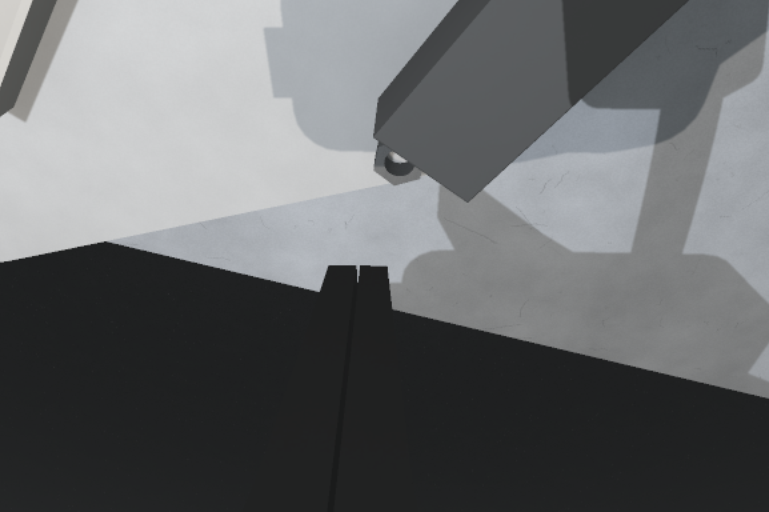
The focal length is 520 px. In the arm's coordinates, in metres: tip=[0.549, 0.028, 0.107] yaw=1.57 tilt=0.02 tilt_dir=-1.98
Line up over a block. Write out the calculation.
Block: pixel (527, 43)
Spot straight below the gripper: (379, 115)
Offset right in the image ≈ 0.046 m
Offset up in the image ≈ 0.040 m
Image right, in the arm's axes = (cos(yaw), sin(yaw)) = (cos(1.57), sin(1.57)) = (0.001, 1.000)
Image up, in the arm's axes = (-sin(yaw), cos(yaw)) = (-1.000, 0.001)
Move = offset right * image right + offset up * image up = 0.046 * (0.001, 1.000) + 0.040 * (-1.000, 0.001) = (-0.040, 0.046) m
New position = tip + move = (0.549, 0.028) + (-0.040, 0.046) = (0.509, 0.074) m
Distance to move = sqrt((-0.040)^2 + 0.046^2) = 0.061 m
Lined up already (within 0.02 m)? 0.061 >= 0.02, so no
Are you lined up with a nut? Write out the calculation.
Nut: pixel (393, 168)
Spot straight below the gripper: (379, 115)
Offset right in the image ≈ 0.006 m
Offset up in the image ≈ -0.021 m
Image right, in the arm's axes = (cos(yaw), sin(yaw)) = (cos(1.57), sin(1.57)) = (0.001, 1.000)
Image up, in the arm's axes = (-sin(yaw), cos(yaw)) = (-1.000, 0.001)
Move = offset right * image right + offset up * image up = 0.006 * (0.001, 1.000) + (-0.021) * (-1.000, 0.001) = (0.021, 0.006) m
New position = tip + move = (0.549, 0.028) + (0.021, 0.006) = (0.570, 0.034) m
Distance to move = sqrt(0.021^2 + 0.006^2) = 0.022 m
Lined up (within 0.02 m)? 0.022 >= 0.02, so no
